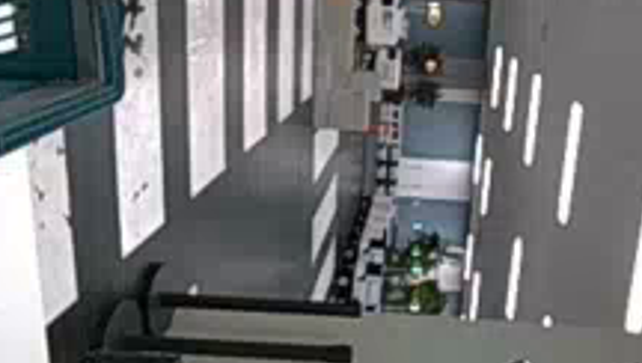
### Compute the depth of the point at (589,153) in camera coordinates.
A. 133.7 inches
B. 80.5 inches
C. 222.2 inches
C

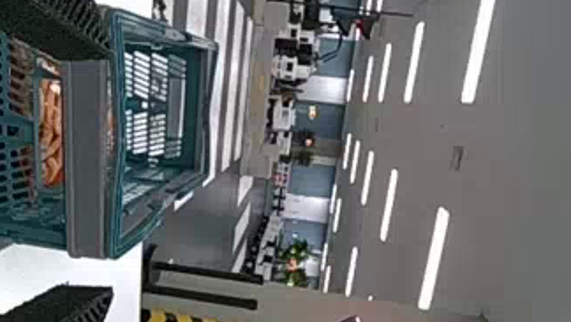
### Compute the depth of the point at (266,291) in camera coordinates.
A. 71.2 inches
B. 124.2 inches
B

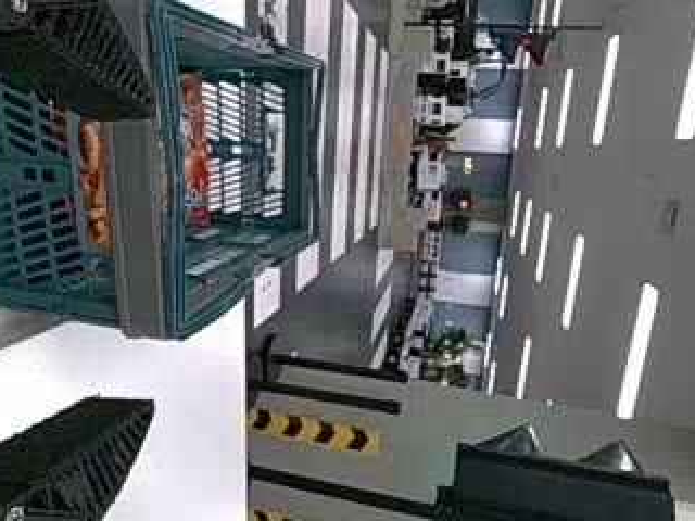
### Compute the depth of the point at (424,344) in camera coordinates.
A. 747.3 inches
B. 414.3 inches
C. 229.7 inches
B

